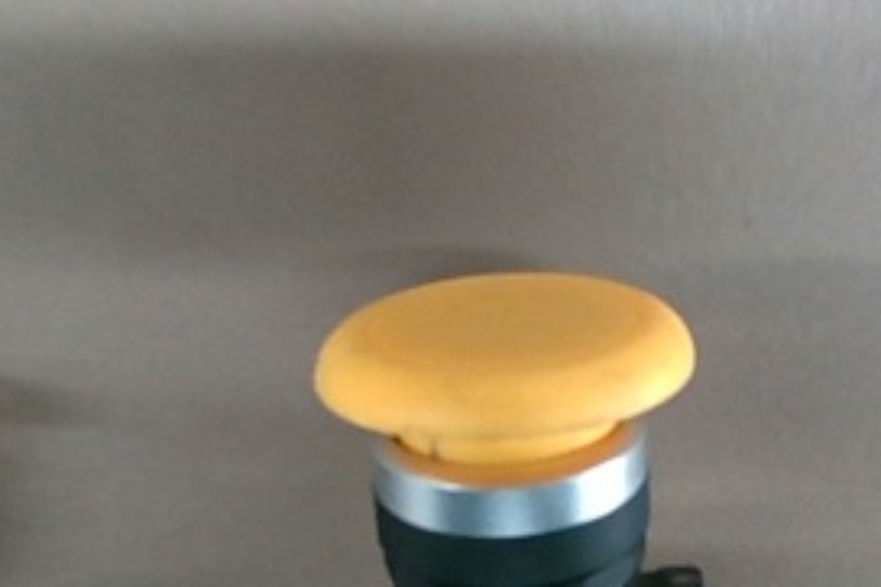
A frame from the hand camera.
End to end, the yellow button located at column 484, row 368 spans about four centimetres.
